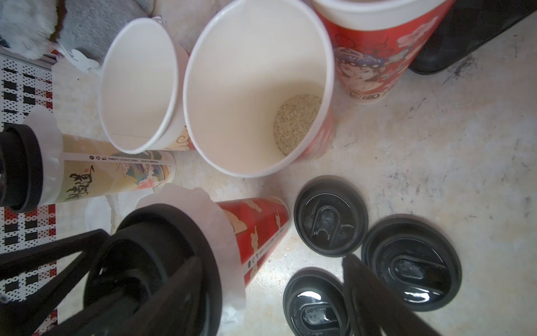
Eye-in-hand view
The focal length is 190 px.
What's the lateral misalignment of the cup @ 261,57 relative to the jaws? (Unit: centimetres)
0.7 cm left
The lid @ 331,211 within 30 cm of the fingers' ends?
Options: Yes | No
Yes
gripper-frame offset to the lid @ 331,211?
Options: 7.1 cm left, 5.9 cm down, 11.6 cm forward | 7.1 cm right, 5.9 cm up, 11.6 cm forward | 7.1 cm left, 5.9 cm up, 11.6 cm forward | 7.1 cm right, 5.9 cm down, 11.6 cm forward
7.1 cm right, 5.9 cm down, 11.6 cm forward
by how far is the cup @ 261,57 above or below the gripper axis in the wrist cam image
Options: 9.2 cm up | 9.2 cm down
9.2 cm up
